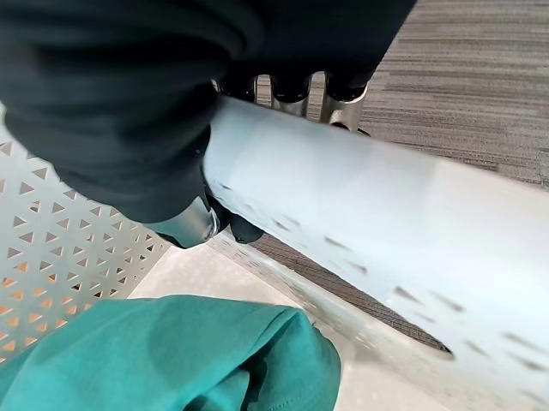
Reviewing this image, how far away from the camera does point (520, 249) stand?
0.146ft

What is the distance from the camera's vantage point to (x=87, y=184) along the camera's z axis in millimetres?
63

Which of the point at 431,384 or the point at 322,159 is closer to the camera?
the point at 322,159

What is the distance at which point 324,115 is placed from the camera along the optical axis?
0.12 metres

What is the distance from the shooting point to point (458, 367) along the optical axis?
88mm

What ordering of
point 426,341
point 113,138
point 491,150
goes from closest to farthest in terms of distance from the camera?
point 113,138 < point 426,341 < point 491,150

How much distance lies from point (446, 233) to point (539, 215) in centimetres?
1.4

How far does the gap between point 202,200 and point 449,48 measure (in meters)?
0.96

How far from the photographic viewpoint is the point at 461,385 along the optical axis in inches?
4.60

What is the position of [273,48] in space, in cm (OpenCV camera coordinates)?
(0.3, -4.4, 7.0)

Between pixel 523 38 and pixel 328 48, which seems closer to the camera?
pixel 328 48

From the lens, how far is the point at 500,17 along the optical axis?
739mm

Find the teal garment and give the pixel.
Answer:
[171,350]

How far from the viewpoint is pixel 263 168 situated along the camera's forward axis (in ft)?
0.23

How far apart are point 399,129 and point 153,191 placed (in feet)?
2.42

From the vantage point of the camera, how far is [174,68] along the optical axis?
0.169 ft

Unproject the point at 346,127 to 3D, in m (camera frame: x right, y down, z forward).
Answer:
(0.036, -0.040, 0.116)

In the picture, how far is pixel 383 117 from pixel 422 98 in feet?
0.36
